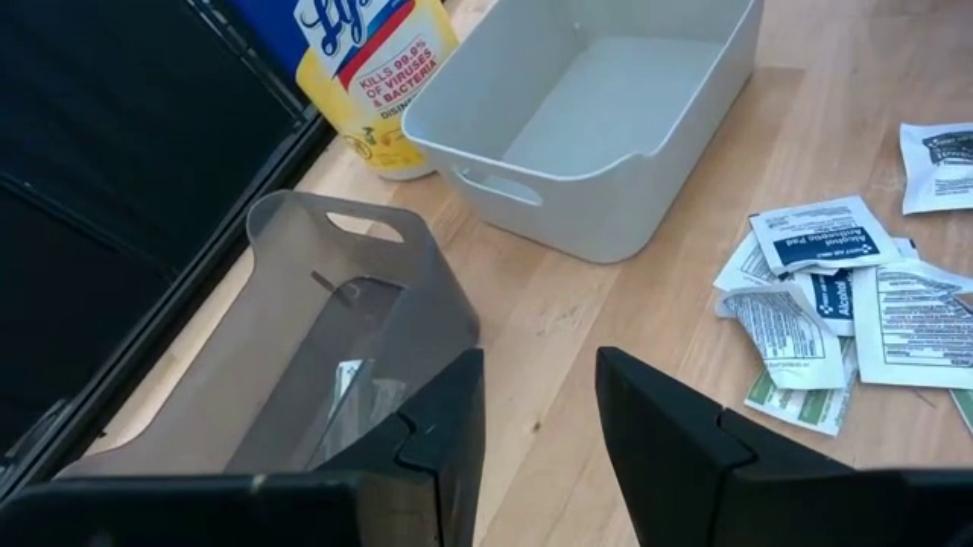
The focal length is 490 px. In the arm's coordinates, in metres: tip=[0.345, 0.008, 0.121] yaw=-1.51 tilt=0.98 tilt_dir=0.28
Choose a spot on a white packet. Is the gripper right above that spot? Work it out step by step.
White packet: pixel (937, 145)
Going straight down, the gripper lands at: (611, 483)
Error right in the picture ≈ 0.173 m
Error up in the picture ≈ 0.135 m
Picture right, in the arm's axes = (cos(yaw), sin(yaw)) = (cos(-1.51), sin(-1.51)) = (0.061, -0.998)
Picture up, in the arm's axes = (-sin(yaw), cos(yaw)) = (0.998, 0.061)
Move = error right · picture right + error up · picture up = 0.173 · (0.061, -0.998) + 0.135 · (0.998, 0.061) = (0.145, -0.164) m
Target = tip + move = (0.345, 0.008) + (0.145, -0.164) = (0.490, -0.156) m
Distance to move = √(0.145² + (-0.164)²) = 0.219 m
Lined up (within 0.02 m)? 0.219 ≥ 0.02, so no
